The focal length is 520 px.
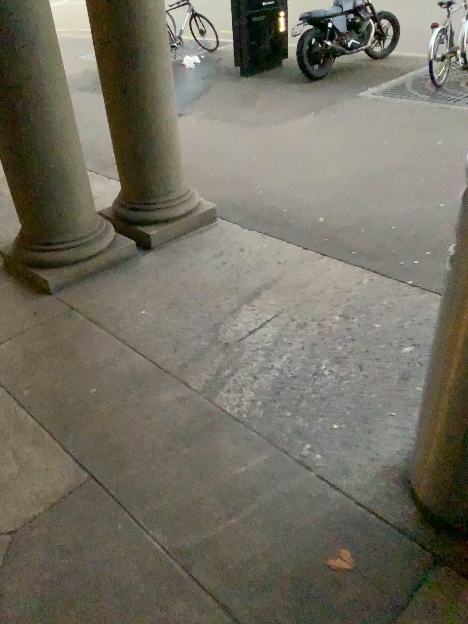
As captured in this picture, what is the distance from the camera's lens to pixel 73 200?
278cm

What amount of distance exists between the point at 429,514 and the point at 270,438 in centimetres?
57

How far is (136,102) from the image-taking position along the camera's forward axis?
115 inches

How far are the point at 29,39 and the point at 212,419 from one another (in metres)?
1.90

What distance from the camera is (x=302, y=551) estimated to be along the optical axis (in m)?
1.50

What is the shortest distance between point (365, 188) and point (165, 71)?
173cm

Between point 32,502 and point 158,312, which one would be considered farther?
point 158,312

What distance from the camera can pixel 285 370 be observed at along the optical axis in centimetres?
218

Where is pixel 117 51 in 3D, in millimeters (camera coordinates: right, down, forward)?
(-617, -1353, 2762)

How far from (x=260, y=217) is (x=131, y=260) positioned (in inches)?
38.5

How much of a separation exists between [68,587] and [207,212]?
247cm

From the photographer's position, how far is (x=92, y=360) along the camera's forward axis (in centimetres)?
229

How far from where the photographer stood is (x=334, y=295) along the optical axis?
2.67m

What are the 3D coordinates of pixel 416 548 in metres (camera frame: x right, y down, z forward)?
(0.53, 0.70, 1.48)

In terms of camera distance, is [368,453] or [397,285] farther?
[397,285]

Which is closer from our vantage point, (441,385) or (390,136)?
(441,385)

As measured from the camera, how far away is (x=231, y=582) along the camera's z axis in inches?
56.5

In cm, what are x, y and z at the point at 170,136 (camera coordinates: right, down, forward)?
(-38, -102, 314)

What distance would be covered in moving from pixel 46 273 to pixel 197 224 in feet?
3.45

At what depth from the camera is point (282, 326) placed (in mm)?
2447

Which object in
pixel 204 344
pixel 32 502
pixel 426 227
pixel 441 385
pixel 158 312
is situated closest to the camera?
pixel 441 385

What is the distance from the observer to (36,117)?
252 centimetres

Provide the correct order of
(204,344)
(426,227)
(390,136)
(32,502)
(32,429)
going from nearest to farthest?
(32,502)
(32,429)
(204,344)
(426,227)
(390,136)
